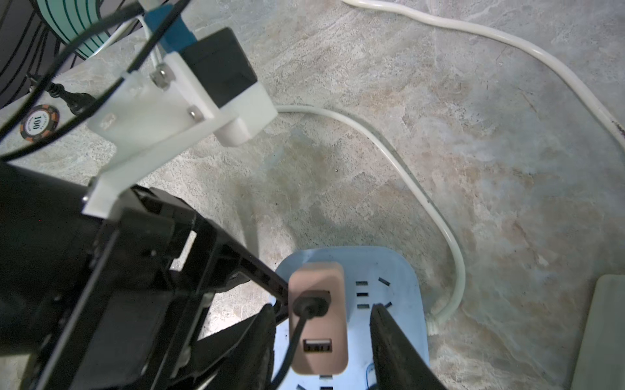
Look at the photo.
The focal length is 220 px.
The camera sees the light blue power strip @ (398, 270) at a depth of 0.138 meters.
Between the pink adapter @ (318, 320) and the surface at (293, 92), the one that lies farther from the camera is the surface at (293, 92).
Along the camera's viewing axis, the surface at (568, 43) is 0.200 meters out.
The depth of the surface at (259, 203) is 0.185 meters.
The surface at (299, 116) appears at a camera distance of 0.201 meters.
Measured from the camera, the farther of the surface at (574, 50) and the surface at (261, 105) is the surface at (574, 50).
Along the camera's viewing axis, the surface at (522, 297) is 0.155 meters out.
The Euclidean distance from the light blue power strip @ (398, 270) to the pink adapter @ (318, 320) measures 0.068 meters.
